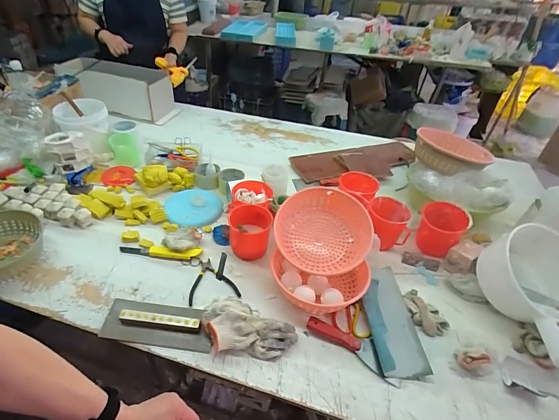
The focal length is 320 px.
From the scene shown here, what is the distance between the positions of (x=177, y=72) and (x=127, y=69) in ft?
0.810

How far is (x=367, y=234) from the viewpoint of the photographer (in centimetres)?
83.3

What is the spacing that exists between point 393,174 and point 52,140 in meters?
1.230

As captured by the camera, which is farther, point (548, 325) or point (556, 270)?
point (556, 270)

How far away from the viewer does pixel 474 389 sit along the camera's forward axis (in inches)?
26.67

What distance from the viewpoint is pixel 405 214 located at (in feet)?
3.081

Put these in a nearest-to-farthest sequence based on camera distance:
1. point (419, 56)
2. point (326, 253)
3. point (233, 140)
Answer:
point (326, 253) → point (233, 140) → point (419, 56)

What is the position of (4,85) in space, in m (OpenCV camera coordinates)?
(-1.127, -0.510, 1.264)

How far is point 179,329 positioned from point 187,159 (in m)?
0.706

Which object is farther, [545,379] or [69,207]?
[69,207]

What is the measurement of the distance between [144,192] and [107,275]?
374 mm

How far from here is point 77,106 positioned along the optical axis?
1237mm

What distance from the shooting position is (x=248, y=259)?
0.890 meters

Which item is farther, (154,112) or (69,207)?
(154,112)

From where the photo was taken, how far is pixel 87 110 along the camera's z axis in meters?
1.256

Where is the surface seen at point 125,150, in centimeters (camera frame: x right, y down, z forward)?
(-58.9, -22.4, 120.1)

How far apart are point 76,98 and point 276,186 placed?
90.2 cm

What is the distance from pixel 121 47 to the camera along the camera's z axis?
1724 mm

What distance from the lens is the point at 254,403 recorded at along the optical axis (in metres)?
1.264

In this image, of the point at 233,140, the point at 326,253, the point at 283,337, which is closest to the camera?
the point at 283,337

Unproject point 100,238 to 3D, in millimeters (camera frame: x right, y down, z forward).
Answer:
(-532, 84, 912)

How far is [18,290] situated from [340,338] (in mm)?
783

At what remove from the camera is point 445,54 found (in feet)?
8.285
